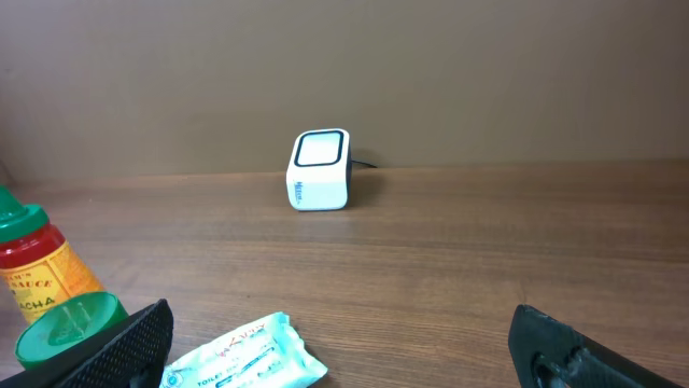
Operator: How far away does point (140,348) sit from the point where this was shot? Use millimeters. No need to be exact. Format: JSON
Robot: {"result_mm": 80}
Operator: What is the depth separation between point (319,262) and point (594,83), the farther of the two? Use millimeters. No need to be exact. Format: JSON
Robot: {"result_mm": 81}
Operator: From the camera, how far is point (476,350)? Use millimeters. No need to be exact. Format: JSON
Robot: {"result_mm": 282}
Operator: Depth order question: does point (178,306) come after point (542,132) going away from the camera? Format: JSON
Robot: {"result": false}
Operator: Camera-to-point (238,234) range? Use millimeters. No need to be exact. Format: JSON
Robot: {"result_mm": 492}
